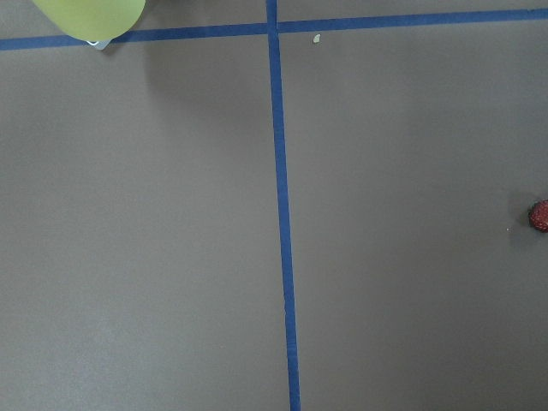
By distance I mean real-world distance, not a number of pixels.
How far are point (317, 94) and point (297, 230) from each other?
0.127 m

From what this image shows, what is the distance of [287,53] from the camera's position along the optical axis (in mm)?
363

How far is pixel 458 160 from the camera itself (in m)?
0.372

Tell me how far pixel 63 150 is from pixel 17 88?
69mm

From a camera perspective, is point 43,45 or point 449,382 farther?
point 449,382

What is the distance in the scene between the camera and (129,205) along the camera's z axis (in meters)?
0.373

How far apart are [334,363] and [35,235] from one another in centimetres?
31.0

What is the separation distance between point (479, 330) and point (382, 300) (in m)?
0.101

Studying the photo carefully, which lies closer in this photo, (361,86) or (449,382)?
(361,86)

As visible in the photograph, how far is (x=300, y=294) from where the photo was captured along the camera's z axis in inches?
15.02

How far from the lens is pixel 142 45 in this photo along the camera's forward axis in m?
0.361

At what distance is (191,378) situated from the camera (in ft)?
1.270

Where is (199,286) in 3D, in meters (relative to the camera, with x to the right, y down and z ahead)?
(-0.072, 0.075, 0.380)

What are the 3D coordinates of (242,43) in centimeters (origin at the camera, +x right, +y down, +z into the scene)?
(-2.9, -15.0, 36.2)

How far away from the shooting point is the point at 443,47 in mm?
364

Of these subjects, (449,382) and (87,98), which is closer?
(87,98)

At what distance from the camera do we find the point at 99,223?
0.374 m

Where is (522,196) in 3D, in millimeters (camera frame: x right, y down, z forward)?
(235, -11, 376)

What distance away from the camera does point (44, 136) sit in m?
0.366

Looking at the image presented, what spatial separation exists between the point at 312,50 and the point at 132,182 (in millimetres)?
206

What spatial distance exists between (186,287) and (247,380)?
110mm
